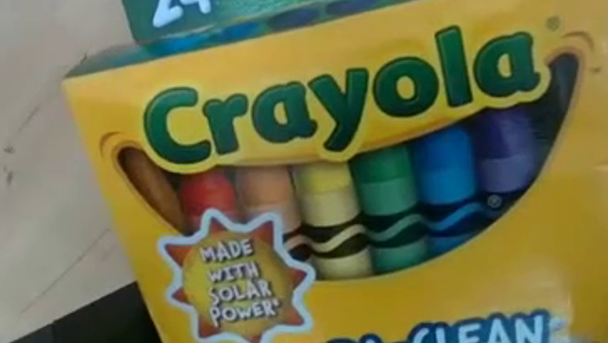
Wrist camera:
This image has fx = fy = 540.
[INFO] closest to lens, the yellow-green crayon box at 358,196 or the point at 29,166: yellow-green crayon box at 358,196
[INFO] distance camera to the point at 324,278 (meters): 0.073
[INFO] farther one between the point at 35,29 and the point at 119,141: point at 35,29
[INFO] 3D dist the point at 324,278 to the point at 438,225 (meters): 0.017
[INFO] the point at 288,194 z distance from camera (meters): 0.071
